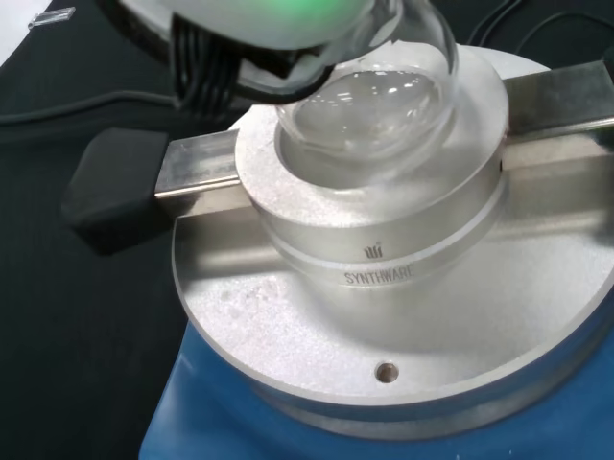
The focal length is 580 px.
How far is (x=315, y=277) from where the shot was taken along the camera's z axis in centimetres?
17.0

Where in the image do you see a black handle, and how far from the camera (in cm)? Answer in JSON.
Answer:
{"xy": [115, 187], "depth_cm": 18.3}

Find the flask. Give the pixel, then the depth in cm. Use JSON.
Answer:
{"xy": [369, 95], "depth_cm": 15.4}

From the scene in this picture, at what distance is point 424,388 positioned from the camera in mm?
143

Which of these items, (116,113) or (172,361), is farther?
(116,113)

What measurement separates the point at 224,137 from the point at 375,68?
58 millimetres

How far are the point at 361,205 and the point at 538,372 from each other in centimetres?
6.1

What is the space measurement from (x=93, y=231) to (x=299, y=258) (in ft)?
0.212

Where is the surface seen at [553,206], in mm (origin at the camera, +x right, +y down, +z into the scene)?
(68, -7, 165)

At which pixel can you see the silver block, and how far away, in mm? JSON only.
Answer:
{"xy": [384, 248], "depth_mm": 153}

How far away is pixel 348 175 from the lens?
15.8cm

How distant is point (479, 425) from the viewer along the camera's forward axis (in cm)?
16.0

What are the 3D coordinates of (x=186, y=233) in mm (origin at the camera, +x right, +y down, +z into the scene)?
(-41, 1, 197)

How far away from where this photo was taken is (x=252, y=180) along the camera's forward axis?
0.165 metres

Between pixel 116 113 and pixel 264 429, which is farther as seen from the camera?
pixel 116 113

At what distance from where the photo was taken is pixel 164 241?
0.327 metres

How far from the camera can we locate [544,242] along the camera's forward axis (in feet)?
0.522

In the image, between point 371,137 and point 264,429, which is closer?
point 371,137

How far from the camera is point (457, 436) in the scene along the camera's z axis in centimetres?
16.5
